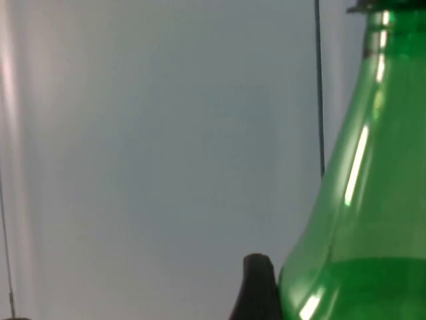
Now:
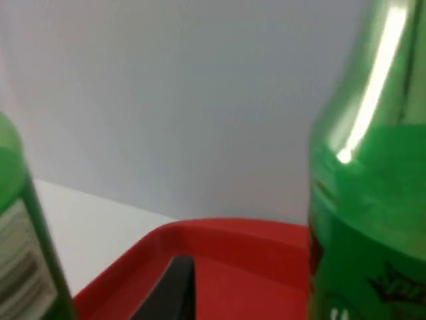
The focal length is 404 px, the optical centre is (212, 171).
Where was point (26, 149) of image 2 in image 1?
out of view
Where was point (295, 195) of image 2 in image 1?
out of view
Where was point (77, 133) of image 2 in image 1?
out of view
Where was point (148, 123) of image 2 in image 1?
out of view
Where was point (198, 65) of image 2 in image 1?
out of view
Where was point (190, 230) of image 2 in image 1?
out of view
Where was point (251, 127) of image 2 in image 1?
out of view
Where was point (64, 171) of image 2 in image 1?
out of view
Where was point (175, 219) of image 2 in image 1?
out of view
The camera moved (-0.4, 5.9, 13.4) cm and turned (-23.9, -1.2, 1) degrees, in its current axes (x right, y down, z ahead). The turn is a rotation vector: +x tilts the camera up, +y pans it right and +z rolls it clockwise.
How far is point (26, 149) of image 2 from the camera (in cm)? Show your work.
Match in image 1: out of view, so can't triangulate
Depth ≈ 41.5 cm
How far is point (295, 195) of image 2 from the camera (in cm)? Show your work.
Match in image 1: out of view, so can't triangulate
Depth ≈ 27.2 cm
